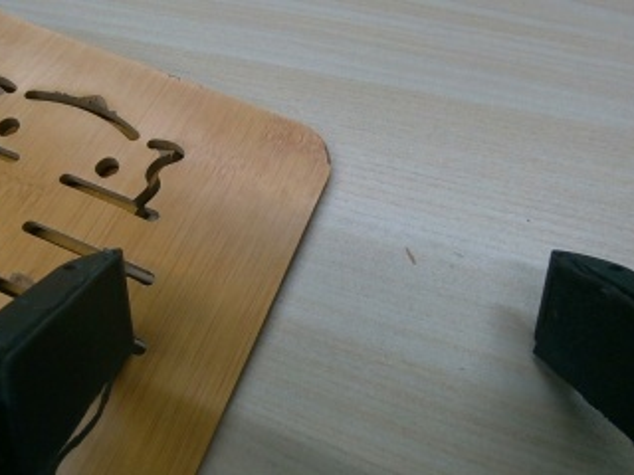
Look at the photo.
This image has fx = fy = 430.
Now find how far the spot at (203, 228) is from the surface at (353, 198). Answer in centimeters. Just the number.
Answer: 4.3
Estimate the camera's range to the surface at (391, 44). Answer in centimeters. Just the number.
Answer: 14.6
Is the surface at (157, 309) farther from the camera than the surface at (470, 202)? Return a boolean.
Answer: false
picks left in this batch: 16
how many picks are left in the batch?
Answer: There are 16 picks left in the batch.
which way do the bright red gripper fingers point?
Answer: The gripper fingers aren't red, they're black or very dark, and they come in from the left and right edges.
Checking: how far is the spot at (203, 228) from my camera right now? Answer in centimeters. Just the number.
Answer: 9.8
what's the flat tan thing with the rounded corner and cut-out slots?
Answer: It looks like a wooden board or trivet with a pattern cut through it.
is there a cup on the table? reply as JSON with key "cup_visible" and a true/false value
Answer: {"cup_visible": false}
